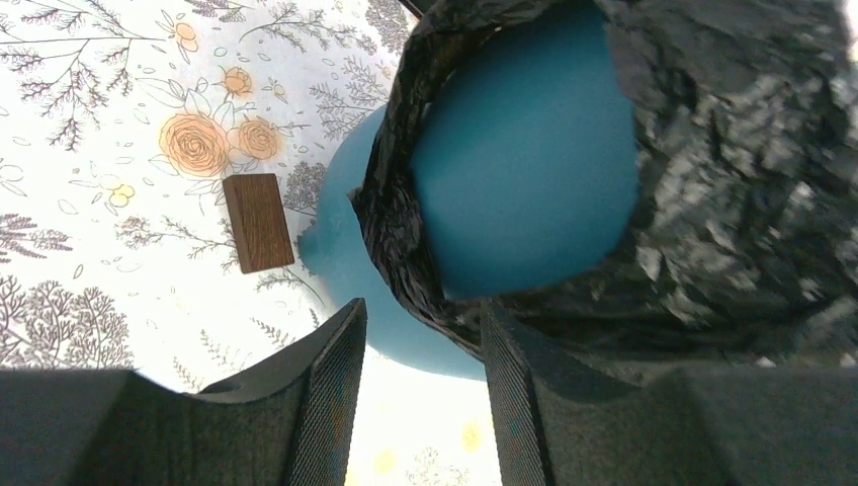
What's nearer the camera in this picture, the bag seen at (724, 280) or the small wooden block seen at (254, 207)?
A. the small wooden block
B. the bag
B
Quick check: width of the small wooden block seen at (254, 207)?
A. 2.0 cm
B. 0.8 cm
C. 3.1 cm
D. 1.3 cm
C
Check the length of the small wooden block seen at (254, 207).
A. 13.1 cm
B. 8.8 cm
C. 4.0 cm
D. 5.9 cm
D
